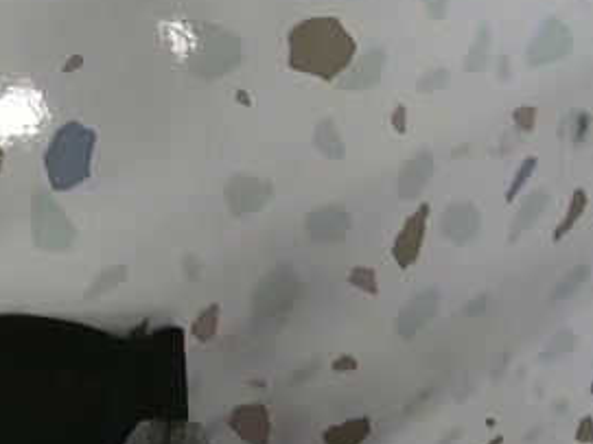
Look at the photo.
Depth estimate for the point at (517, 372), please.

roughly 32.2 centimetres

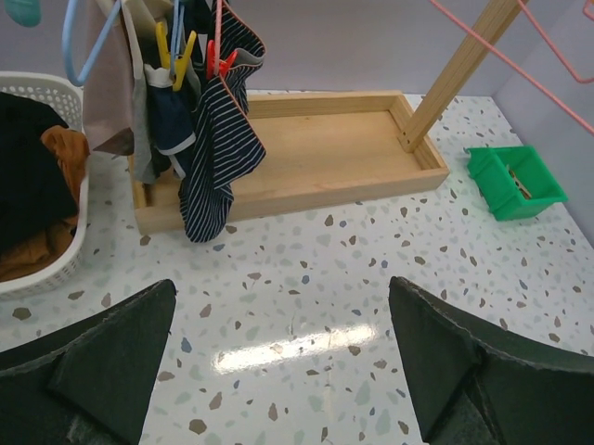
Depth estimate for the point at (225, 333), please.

roughly 50.5 centimetres

